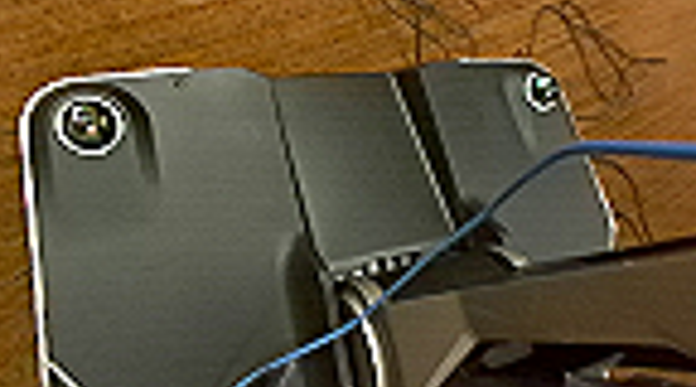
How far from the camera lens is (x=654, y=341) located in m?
0.16

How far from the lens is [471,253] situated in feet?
1.46

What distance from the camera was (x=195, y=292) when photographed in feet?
1.28

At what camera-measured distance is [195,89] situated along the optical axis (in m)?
0.44

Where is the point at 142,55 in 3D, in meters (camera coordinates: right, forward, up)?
(-0.350, 0.758, 0.235)

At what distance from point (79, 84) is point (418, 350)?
1.228ft

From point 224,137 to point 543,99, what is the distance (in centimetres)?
42.7

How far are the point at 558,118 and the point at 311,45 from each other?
373 mm

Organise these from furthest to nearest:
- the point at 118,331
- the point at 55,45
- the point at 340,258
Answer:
the point at 55,45
the point at 340,258
the point at 118,331

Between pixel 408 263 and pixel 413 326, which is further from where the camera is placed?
pixel 408 263

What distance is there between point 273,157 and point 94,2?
1.713 feet

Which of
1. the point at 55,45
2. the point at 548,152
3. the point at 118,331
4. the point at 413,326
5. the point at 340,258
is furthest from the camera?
the point at 55,45

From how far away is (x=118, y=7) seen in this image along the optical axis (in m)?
0.74

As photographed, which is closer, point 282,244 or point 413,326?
point 413,326

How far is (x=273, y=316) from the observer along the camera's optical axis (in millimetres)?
395

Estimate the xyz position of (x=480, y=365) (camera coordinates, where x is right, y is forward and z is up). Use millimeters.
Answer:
(90, 293, -116)

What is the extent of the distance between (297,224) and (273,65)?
1.121ft

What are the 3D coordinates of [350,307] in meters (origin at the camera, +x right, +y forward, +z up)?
(0.002, 0.357, -0.093)

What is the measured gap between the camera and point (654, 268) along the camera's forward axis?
0.15m

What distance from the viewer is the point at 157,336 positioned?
0.38 meters

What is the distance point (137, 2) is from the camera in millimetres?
726

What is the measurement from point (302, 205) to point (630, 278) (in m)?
0.34

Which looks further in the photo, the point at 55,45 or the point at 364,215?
the point at 55,45
